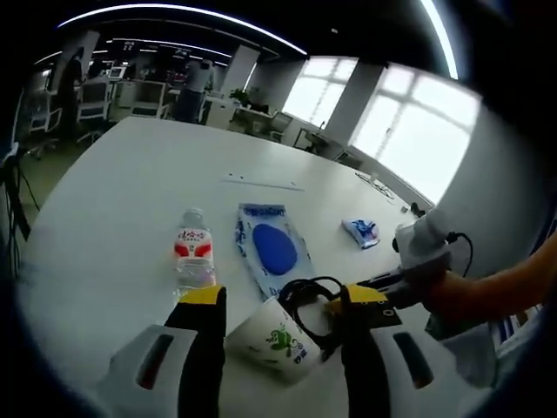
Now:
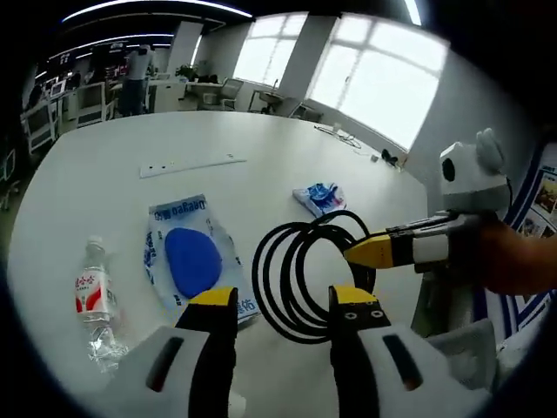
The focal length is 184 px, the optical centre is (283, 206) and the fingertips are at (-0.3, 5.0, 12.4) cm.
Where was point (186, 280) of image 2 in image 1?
[271, 261]
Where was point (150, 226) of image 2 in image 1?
[240, 217]
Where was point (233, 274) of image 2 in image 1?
[304, 265]
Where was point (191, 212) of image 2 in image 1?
[273, 216]
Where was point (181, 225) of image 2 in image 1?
[266, 222]
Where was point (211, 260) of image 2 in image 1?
[289, 252]
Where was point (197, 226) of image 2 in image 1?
[279, 226]
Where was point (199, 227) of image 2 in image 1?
[280, 227]
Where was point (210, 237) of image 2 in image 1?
[288, 236]
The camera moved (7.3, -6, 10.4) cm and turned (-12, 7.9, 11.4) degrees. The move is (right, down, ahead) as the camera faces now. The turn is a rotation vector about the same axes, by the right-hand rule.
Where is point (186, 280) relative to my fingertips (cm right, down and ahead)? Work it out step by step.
Match in image 1: (271, 261)
Lens distortion: too large to triangulate
Depth ≈ 19.1 cm
Right of the camera ≈ -11.9 cm
Down from the camera ≈ 9.1 cm
Offset = (right, down, depth) - fingertips = (-11.9, 9.1, 19.1) - (-0.3, 5.0, 12.4) = (-11.6, 4.1, 6.7) cm
Between the fingers? no
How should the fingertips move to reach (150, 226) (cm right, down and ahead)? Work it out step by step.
Match in image 1: (240, 217)
Lens distortion: too large to triangulate
Depth ≈ 22.5 cm
Right of the camera ≈ -20.3 cm
Down from the camera ≈ 3.0 cm
Offset = (right, down, depth) - fingertips = (-20.3, 3.0, 22.5) - (-0.3, 5.0, 12.4) = (-20.0, -2.0, 10.1) cm
Between the fingers? no
